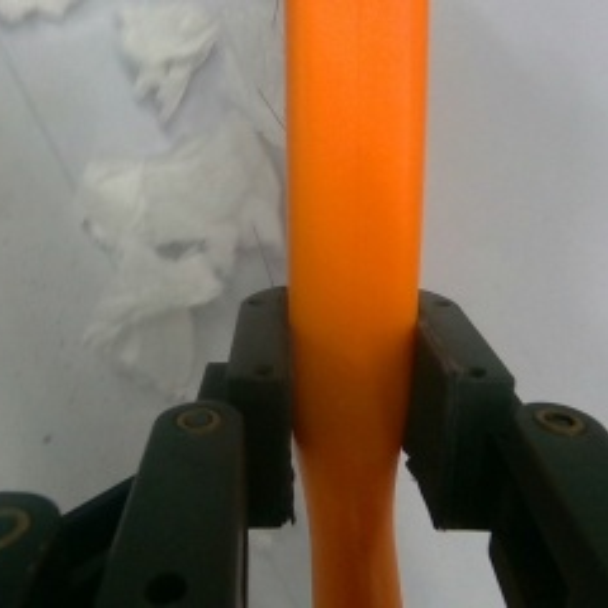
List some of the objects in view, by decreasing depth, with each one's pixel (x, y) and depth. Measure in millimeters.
- crumpled white tissue: [252, 41]; 193 mm
- crumpled white tissue: [165, 41]; 192 mm
- crumpled white tissue: [173, 226]; 187 mm

